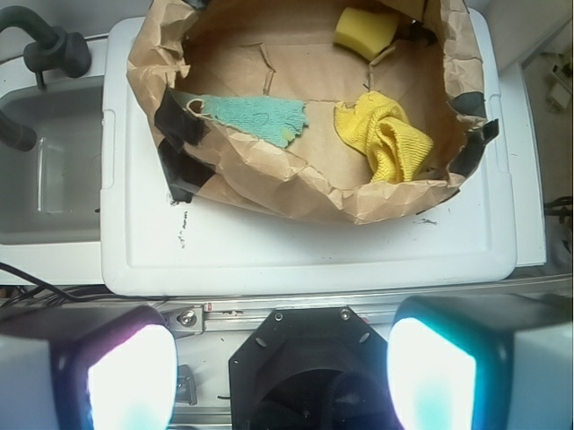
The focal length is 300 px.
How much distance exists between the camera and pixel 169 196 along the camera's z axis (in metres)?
0.29

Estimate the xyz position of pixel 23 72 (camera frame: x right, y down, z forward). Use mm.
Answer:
(-301, -178, 323)

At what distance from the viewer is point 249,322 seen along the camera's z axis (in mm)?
290

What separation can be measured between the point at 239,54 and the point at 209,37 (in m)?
0.04

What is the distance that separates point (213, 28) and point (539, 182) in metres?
0.38

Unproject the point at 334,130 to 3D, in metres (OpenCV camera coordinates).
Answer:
(0.062, -0.089, 0.294)

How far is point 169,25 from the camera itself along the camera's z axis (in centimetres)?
19.3

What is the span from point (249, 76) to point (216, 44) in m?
0.05

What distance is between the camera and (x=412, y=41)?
0.926ft

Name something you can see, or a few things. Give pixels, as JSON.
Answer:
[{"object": "white lid", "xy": [297, 252]}, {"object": "grey sink", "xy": [46, 170]}, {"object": "paper bag tray", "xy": [269, 170]}, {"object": "yellow cloth", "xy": [385, 134]}]

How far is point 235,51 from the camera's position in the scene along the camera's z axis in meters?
0.30

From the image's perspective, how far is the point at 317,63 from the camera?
0.30 m

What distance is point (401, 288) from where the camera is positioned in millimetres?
290

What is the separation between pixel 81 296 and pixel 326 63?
0.36 metres

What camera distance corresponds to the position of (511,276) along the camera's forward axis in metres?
0.29
